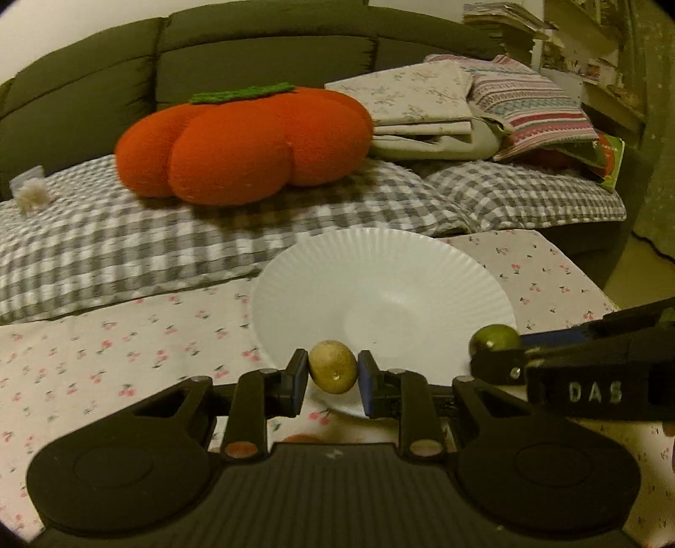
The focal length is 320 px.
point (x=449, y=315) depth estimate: 262 mm
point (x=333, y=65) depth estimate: 655 mm
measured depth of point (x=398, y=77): 541 mm
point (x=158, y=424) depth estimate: 63 mm
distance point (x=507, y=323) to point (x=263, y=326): 188 mm
